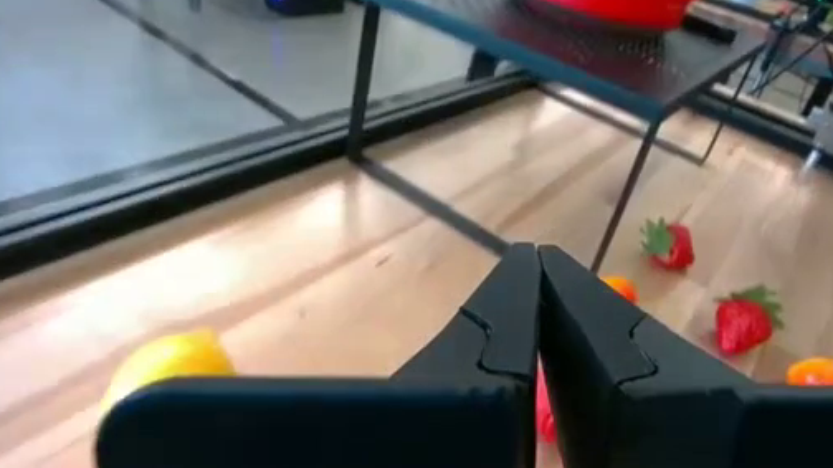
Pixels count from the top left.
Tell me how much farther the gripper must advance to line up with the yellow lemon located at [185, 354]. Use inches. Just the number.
3.1
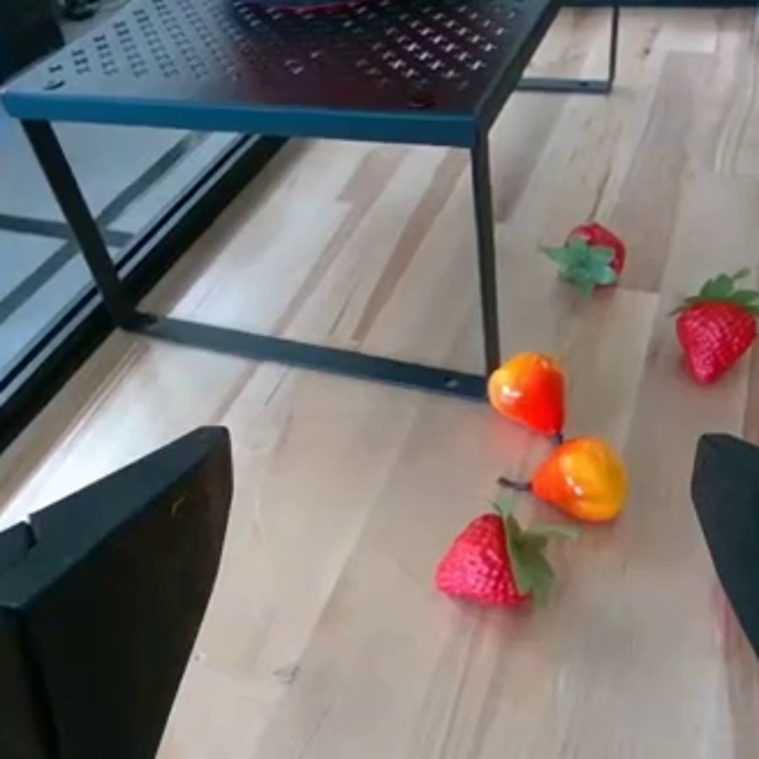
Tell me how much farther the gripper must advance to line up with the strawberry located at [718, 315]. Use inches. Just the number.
8.3
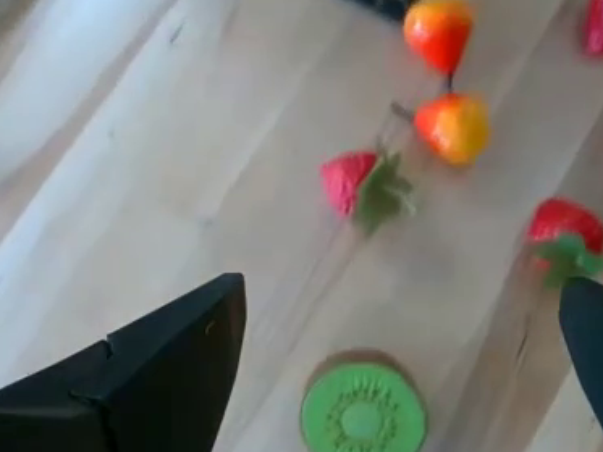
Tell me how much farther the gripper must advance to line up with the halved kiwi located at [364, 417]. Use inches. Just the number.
2.7
